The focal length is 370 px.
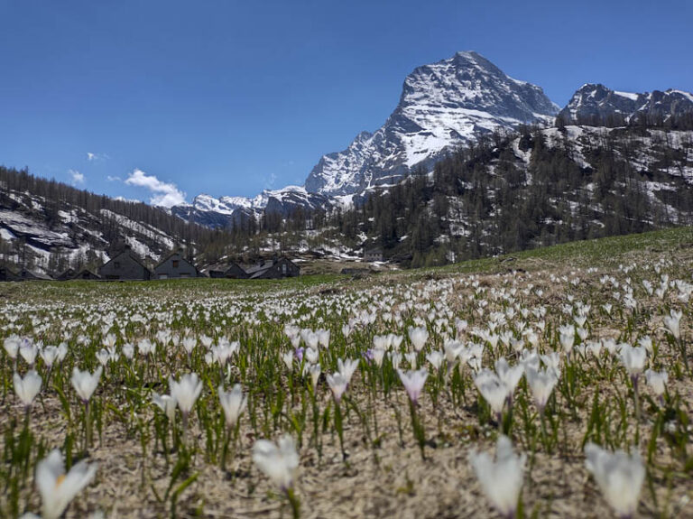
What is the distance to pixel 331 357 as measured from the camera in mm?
3863

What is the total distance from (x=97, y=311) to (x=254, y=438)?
37.6ft

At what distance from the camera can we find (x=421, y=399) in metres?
2.94

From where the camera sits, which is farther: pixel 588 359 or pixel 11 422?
pixel 588 359

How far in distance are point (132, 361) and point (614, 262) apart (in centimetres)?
1562

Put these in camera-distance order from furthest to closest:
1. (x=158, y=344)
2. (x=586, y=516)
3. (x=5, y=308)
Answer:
(x=5, y=308) → (x=158, y=344) → (x=586, y=516)

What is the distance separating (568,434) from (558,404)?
0.50m

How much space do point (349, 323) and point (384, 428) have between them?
3.19 m

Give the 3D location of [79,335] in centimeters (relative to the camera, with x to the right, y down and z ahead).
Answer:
(-455, 129, 636)

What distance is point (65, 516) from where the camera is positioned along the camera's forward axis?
5.24 feet

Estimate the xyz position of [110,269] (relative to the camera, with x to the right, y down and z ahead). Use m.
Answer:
(-43.39, 1.83, 68.62)

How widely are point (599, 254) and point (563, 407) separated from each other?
18503 mm

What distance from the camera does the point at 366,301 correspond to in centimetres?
1009

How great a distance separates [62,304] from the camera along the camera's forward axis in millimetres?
15922

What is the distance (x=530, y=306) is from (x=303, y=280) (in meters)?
32.5

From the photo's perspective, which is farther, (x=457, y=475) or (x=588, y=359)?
(x=588, y=359)

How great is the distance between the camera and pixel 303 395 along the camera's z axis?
8.46 ft

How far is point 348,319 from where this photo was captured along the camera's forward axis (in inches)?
268

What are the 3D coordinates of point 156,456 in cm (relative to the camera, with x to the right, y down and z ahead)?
(-112, 116, 219)

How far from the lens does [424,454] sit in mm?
1963

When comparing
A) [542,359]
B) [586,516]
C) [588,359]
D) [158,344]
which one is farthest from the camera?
[158,344]

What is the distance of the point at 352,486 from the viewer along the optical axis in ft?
5.72

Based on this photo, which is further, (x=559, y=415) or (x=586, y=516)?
(x=559, y=415)
